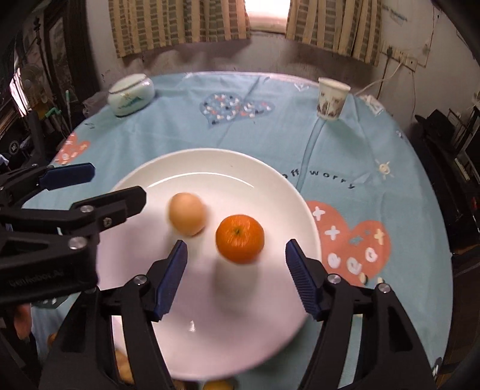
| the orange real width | 4.5 centimeters. |
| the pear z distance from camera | 18.3 centimeters. |
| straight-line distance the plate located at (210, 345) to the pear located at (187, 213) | 13.5 centimeters. |
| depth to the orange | 15.6 centimeters. |
